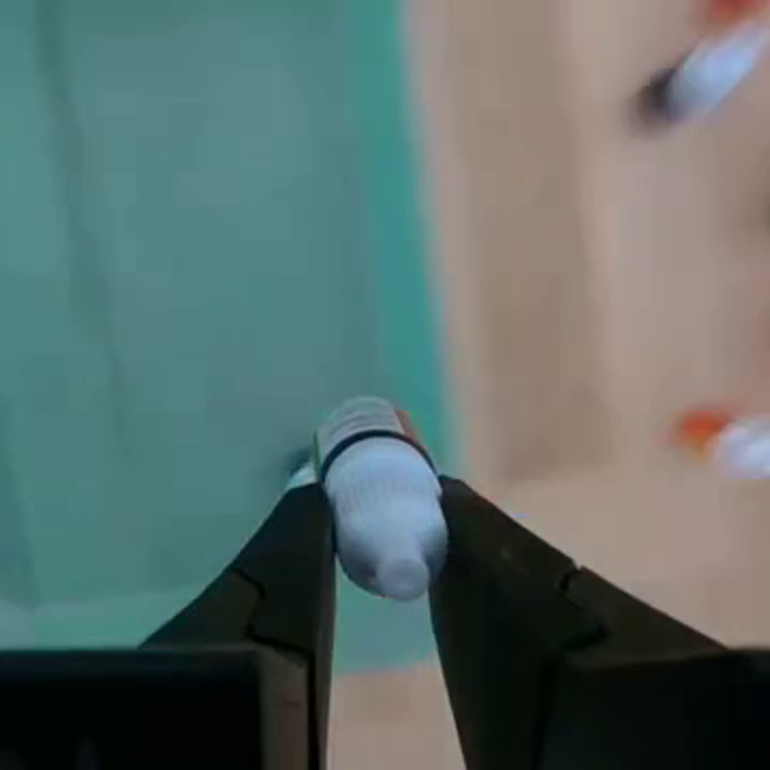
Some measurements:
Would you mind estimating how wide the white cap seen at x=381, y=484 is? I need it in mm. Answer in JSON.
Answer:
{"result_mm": 14}
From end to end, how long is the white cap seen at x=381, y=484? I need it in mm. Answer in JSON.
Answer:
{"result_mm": 23}
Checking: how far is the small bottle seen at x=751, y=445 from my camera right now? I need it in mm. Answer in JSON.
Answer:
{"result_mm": 258}
